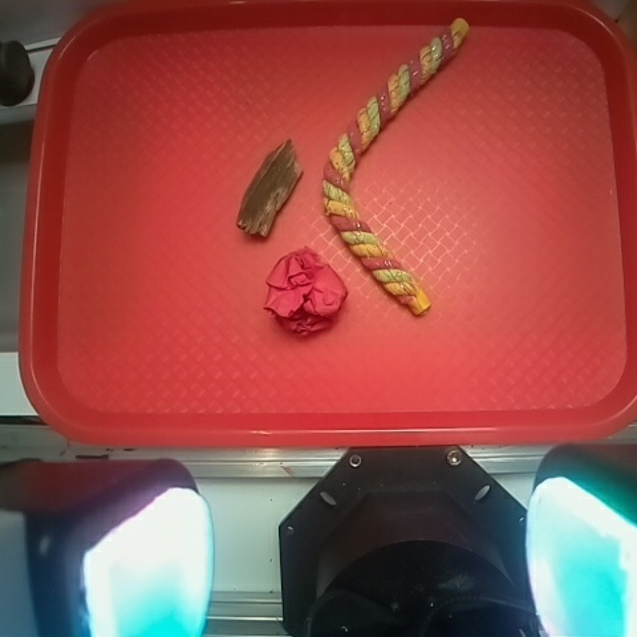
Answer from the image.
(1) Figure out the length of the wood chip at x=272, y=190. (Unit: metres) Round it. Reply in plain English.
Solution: The maximum extent of the wood chip at x=272, y=190 is roughly 0.07 metres.
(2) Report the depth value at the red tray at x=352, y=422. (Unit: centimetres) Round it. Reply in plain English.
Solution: The camera is separated from the red tray at x=352, y=422 by 27 centimetres.
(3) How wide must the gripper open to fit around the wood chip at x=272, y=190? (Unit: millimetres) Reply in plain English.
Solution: The breadth of the wood chip at x=272, y=190 is about 26 millimetres.
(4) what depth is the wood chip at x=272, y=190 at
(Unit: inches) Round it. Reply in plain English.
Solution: The z-distance from the camera to the wood chip at x=272, y=190 is 11 inches.
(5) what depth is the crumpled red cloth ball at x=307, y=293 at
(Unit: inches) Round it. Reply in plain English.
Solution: The z-distance from the camera to the crumpled red cloth ball at x=307, y=293 is 10 inches.
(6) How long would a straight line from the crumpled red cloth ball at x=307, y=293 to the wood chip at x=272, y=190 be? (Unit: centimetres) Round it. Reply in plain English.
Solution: The segment joining the crumpled red cloth ball at x=307, y=293 and the wood chip at x=272, y=190 has a length of 8 centimetres.
